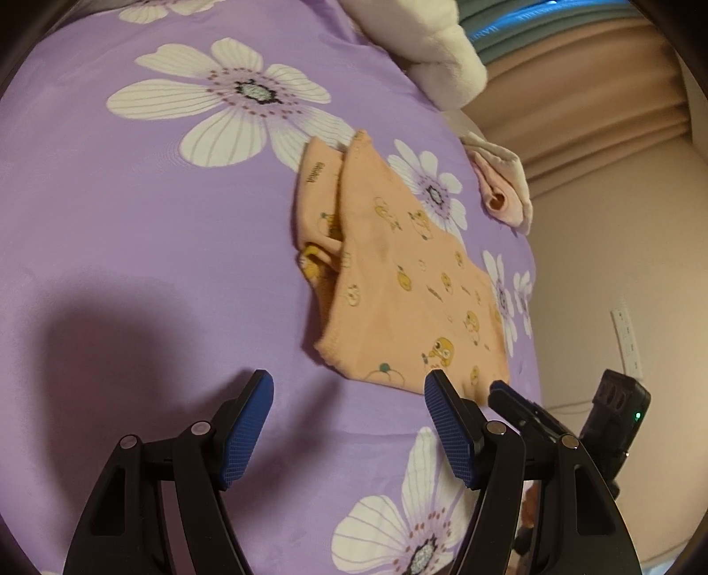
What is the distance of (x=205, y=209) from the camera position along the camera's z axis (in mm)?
132

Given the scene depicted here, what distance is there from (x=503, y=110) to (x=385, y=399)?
1503 millimetres

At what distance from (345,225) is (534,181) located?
171.5 cm

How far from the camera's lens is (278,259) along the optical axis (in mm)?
160

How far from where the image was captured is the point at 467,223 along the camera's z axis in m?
0.516

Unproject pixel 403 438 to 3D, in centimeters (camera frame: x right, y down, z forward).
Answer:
(3.9, 10.3, 18.9)

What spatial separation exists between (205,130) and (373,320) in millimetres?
182

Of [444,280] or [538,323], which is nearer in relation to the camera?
[444,280]

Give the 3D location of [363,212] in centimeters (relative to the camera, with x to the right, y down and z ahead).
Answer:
(0.9, -7.6, 21.7)

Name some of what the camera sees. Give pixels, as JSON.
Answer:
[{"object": "socket strip", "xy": [628, 340]}]

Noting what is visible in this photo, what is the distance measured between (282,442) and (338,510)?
0.059 m

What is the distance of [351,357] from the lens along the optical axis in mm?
165

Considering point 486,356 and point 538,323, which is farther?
point 538,323

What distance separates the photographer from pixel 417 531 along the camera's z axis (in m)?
0.165

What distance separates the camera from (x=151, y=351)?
9.2 cm

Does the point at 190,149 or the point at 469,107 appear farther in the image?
the point at 469,107

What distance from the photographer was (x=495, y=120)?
3.399 ft

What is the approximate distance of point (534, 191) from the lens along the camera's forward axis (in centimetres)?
133.4
